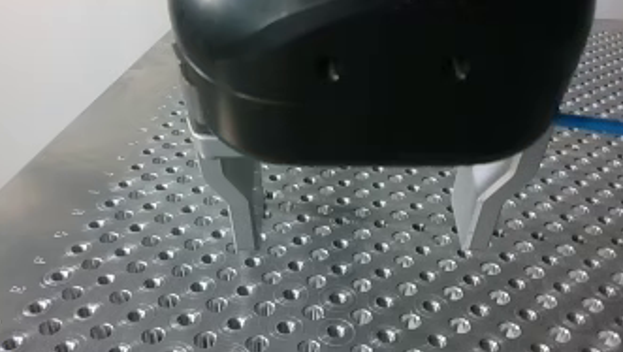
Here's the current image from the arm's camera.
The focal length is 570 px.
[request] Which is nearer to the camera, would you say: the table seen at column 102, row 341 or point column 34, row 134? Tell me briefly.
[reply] The table seen at column 102, row 341, I think.
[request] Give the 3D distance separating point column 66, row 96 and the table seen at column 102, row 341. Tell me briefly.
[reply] My estimate is 121.9 cm.
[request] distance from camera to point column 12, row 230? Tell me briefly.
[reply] I'd estimate 27.5 cm.
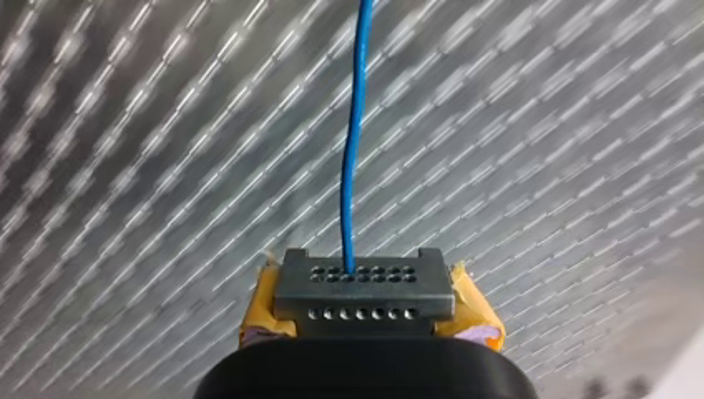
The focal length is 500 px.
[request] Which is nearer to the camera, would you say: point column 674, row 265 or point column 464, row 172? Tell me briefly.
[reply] Point column 464, row 172, I think.
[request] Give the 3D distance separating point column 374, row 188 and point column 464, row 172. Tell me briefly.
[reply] My estimate is 4.1 cm.
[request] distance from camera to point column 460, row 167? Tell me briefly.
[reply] I'd estimate 22.1 cm.
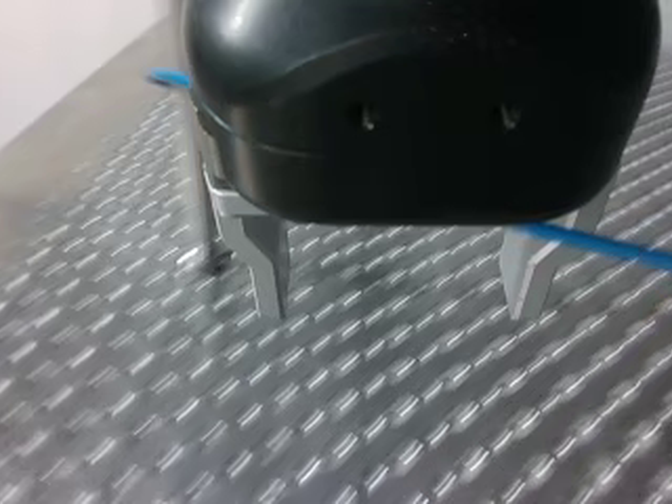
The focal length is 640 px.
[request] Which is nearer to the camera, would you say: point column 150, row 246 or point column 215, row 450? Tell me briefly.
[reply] Point column 215, row 450, I think.
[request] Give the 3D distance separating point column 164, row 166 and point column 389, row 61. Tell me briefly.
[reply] My estimate is 29.4 cm.
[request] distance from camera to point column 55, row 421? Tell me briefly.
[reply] I'd estimate 19.6 cm.
